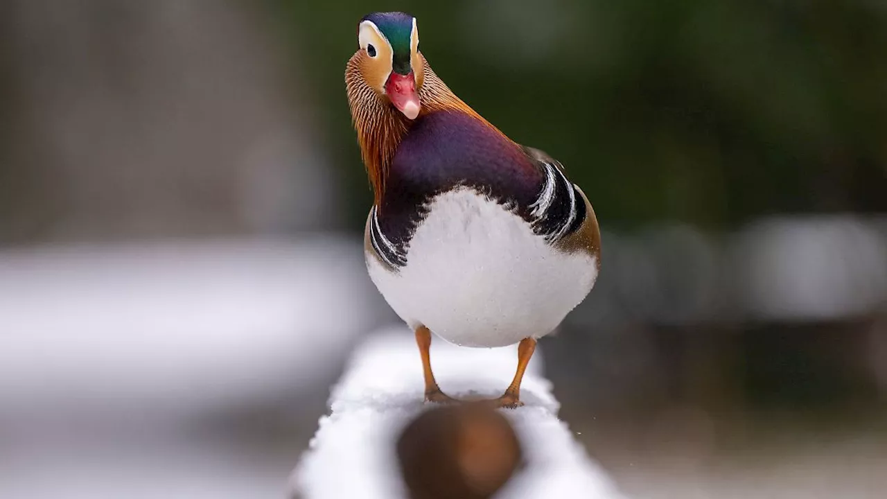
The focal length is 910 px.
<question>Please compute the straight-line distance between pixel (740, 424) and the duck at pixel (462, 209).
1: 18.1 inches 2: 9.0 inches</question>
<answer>1</answer>
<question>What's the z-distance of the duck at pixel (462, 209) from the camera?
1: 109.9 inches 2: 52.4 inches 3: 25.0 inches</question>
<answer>3</answer>
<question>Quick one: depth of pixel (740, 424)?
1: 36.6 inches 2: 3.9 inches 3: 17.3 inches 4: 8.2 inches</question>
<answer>1</answer>
